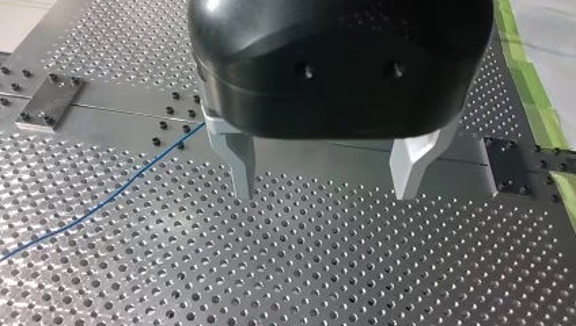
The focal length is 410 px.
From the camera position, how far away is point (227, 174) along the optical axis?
20.38 inches

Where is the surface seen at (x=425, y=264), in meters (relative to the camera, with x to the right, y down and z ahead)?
(0.151, 0.100, 0.468)

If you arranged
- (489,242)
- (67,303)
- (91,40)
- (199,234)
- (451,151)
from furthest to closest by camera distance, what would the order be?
(91,40) > (451,151) > (489,242) > (199,234) > (67,303)

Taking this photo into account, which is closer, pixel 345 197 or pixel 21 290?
pixel 21 290

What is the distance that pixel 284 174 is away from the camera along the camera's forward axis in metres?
0.525

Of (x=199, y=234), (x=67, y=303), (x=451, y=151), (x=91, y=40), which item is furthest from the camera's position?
(x=91, y=40)

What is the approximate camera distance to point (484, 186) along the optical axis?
0.548 m

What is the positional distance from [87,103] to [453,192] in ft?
1.645

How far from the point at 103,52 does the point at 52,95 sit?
116 mm

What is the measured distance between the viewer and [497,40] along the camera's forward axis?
774mm

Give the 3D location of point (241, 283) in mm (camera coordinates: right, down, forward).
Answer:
(-54, 112, 431)

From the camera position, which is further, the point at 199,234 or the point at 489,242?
the point at 489,242

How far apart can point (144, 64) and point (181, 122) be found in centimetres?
13.8

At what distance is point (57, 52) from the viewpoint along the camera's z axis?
62.3cm

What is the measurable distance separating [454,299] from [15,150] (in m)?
0.539

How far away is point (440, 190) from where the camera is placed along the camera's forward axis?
53.6cm

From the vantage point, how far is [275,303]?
421 mm

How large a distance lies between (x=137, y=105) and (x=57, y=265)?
0.243 m

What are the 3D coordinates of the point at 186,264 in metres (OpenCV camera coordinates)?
(-0.112, 0.093, 0.437)

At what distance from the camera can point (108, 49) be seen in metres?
0.638

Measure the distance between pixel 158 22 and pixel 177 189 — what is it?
352 millimetres

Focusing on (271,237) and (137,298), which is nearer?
(137,298)

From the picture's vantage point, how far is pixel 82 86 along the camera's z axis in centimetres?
58.2
